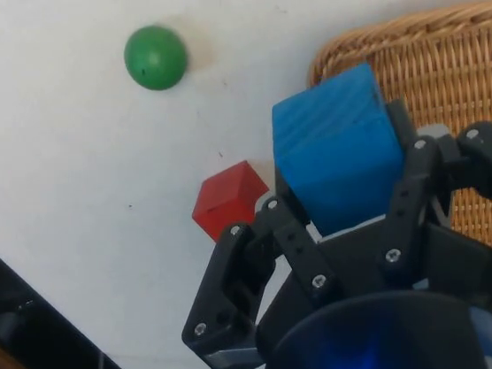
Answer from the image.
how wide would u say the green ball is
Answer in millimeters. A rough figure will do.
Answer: 43 millimetres
